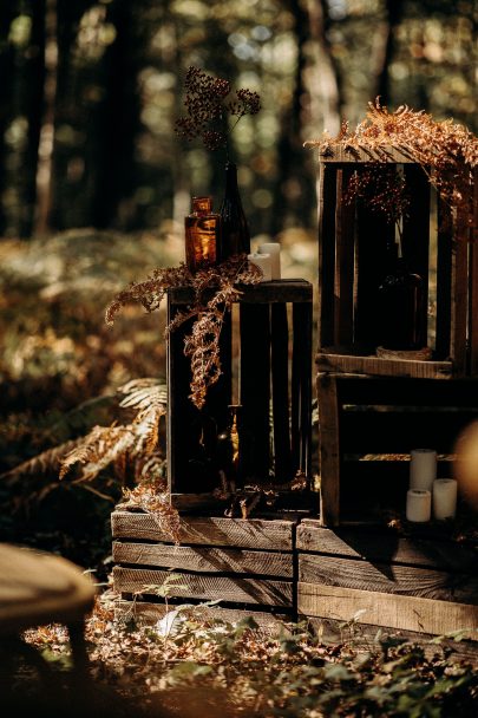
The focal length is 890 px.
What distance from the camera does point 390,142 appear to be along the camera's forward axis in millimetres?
3564

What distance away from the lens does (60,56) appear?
58.2 feet

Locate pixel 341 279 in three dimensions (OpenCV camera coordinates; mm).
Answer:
(429, -332, 3709)

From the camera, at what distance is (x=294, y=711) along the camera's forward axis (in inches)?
126

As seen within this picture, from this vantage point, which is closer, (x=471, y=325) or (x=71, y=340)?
(x=471, y=325)

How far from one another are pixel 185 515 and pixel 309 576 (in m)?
0.62

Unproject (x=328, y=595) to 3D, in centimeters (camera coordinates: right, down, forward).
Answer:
(38, 102, 381)

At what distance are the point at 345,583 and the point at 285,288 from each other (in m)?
1.28

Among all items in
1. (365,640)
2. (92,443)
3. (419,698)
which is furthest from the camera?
(92,443)

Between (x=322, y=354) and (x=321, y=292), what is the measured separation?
27 cm

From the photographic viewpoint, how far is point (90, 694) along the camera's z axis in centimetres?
345

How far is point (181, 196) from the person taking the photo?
69.4 ft

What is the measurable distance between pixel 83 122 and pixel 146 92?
14.2ft

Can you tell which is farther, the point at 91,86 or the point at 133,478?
the point at 91,86

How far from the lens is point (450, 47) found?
16938mm

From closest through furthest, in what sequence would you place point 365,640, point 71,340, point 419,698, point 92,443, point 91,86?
point 419,698
point 365,640
point 92,443
point 71,340
point 91,86

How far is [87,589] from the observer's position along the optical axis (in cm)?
335

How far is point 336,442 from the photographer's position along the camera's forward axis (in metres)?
3.73

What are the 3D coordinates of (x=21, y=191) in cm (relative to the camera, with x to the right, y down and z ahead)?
(-554, -426, 2267)

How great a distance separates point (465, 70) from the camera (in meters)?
14.9

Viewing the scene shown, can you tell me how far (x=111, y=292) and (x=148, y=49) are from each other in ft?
47.1

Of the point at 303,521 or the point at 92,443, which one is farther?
the point at 92,443

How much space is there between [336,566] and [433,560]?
42cm
